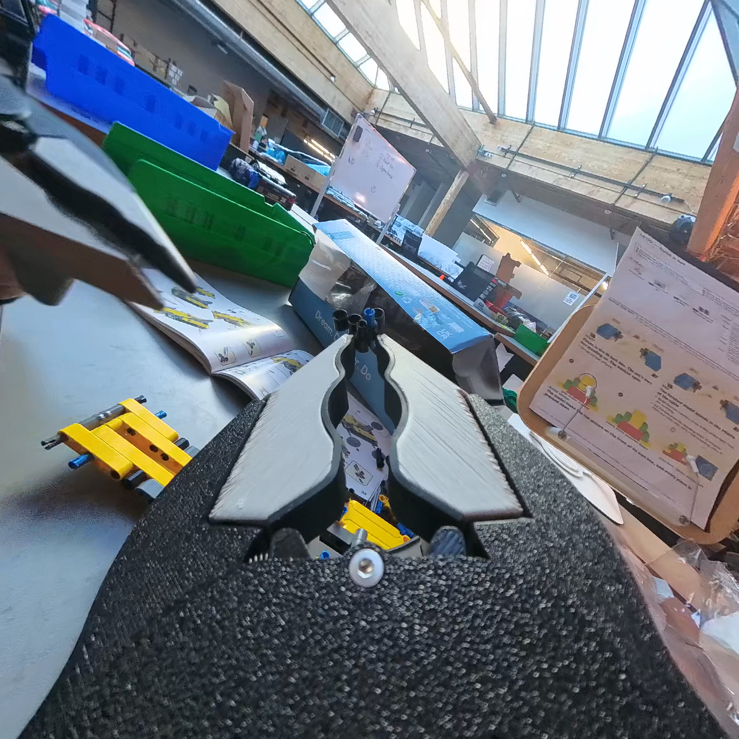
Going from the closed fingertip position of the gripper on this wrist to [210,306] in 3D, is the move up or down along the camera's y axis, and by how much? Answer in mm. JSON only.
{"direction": "up", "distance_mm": 60}

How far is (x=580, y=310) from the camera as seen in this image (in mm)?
499

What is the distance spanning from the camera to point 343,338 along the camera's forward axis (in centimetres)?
12.8

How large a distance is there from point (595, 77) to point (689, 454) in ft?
23.375

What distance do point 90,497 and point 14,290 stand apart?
0.143 metres

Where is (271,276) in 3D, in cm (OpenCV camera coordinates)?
(-17.5, -16.5, 55.3)

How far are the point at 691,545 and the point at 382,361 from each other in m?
0.504

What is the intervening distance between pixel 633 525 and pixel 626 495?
0.127 m

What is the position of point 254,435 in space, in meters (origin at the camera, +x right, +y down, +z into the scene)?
(-0.030, 0.017, 0.082)

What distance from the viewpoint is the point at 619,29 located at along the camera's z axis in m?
4.210

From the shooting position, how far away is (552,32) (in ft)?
15.475

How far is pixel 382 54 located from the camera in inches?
193.78

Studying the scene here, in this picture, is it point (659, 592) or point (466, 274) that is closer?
point (659, 592)

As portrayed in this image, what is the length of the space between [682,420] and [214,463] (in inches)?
25.23

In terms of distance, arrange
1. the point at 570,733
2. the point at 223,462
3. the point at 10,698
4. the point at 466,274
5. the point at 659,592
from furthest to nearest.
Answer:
1. the point at 466,274
2. the point at 659,592
3. the point at 10,698
4. the point at 223,462
5. the point at 570,733

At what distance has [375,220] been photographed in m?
3.790

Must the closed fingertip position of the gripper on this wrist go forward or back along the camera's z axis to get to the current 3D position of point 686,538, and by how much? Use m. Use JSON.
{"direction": "forward", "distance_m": 0.282}

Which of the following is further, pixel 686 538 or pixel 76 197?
pixel 686 538

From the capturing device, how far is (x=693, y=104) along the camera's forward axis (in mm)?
4379

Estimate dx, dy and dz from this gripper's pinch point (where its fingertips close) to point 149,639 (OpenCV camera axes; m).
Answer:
(-0.030, 0.052, -0.109)

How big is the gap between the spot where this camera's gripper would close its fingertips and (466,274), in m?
2.987

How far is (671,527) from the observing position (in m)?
0.439

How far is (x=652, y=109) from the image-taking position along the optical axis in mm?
4707

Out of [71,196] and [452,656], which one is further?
[71,196]

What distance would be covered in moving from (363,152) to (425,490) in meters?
3.433

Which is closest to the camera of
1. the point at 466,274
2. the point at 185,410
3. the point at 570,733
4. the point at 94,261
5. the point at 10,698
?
the point at 570,733

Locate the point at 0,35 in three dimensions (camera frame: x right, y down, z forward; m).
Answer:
(-2.941, -2.665, 2.474)
